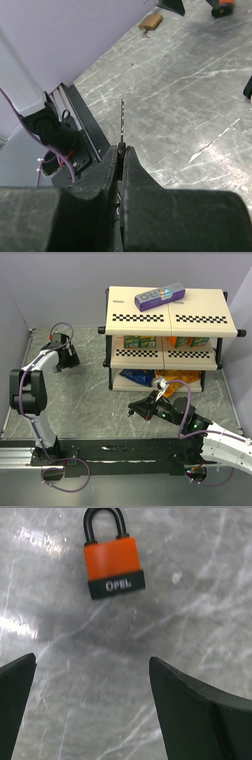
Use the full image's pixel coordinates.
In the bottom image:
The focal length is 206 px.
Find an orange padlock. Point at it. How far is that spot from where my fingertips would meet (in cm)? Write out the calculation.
Where the fingertips would meet: pixel (91, 659), depth ≈ 14.9 cm
Orange padlock: pixel (113, 560), depth ≈ 15.9 cm
Ahead = object depth - fingertip depth = 15.9 - 14.9 = 1.0 cm
Right of the fingertips ≈ 1.6 cm
Down from the fingertips ≈ -7.6 cm
Straight-line distance = √(ahead² + right² + down²) = √(1.0² + 1.6² + (-7.6)²) = 7.8 cm
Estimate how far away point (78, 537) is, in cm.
17.0
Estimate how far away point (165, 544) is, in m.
0.178
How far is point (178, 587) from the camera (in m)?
0.192
